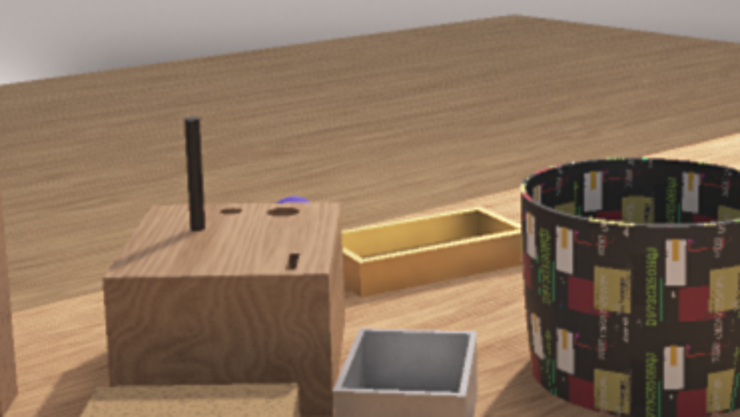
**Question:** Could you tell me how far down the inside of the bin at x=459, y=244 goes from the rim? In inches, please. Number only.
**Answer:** 0.8

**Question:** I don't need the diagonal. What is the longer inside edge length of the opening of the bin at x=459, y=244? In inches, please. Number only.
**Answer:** 5.0

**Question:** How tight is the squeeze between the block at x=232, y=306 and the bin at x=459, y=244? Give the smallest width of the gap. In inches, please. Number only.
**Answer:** 1.8

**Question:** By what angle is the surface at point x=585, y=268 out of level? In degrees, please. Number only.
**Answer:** 89

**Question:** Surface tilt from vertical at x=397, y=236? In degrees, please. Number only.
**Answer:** 1

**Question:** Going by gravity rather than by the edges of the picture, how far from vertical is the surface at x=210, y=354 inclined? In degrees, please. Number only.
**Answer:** 0

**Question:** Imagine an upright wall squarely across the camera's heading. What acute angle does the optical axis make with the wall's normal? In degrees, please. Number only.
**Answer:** 16

